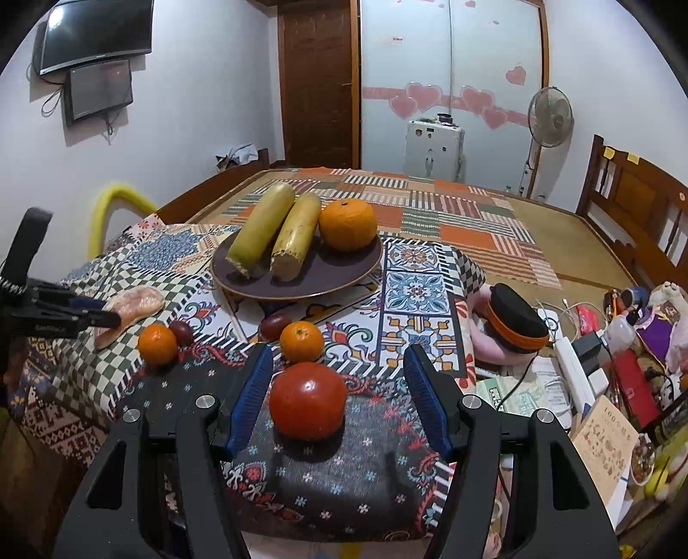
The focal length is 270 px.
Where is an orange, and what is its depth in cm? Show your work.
Pixel: (348, 224)
Edge pixels: (318, 229), (376, 221)
Apparent size = √((376 - 318)² + (229 - 221)²) = 59 px
Physical size ≈ 6.4 cm
Depth = focal length × physical size / apparent size = 270 × 6.4 / 59 = 29.3 cm
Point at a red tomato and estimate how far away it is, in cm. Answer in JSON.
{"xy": [307, 400], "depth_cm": 13.0}
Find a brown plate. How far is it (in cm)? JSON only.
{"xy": [326, 275], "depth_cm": 27.4}
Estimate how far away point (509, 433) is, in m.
0.059
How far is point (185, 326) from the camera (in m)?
0.211
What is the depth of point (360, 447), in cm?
14.6
